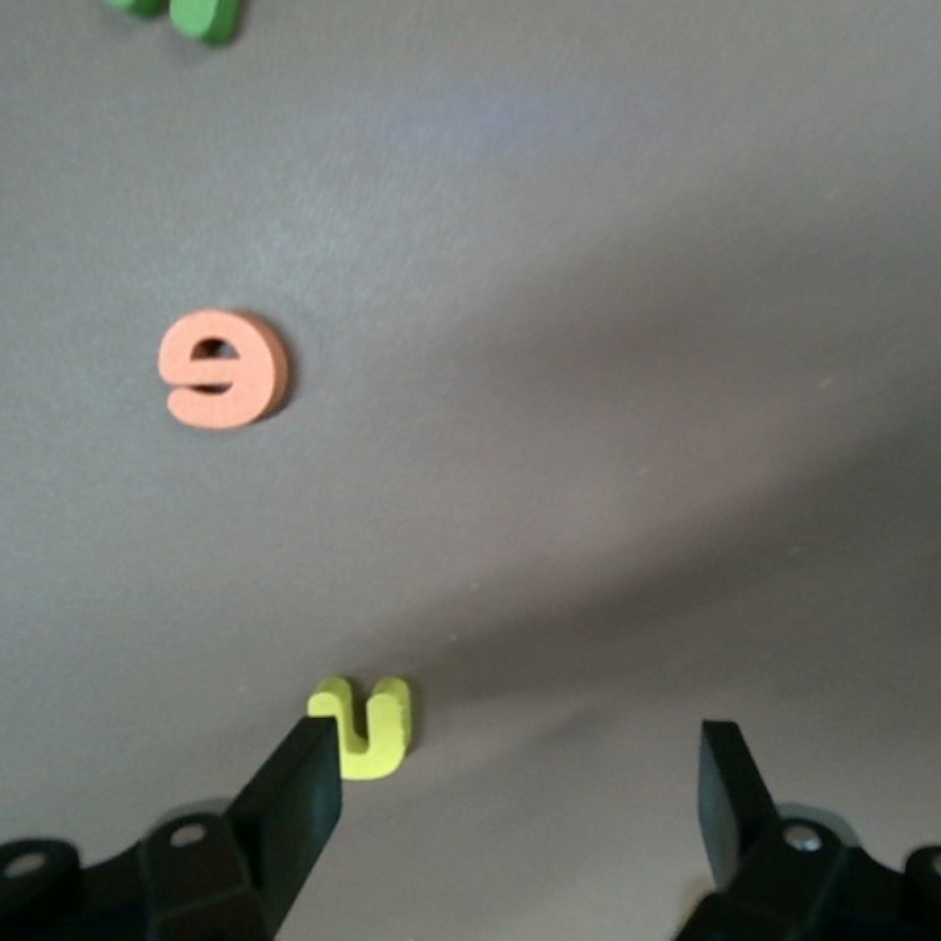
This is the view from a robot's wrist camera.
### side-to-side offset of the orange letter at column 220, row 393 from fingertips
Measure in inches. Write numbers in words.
left three inches

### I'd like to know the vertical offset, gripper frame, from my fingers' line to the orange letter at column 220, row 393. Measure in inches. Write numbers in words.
up three inches

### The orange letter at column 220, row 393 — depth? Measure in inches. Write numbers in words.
seven inches

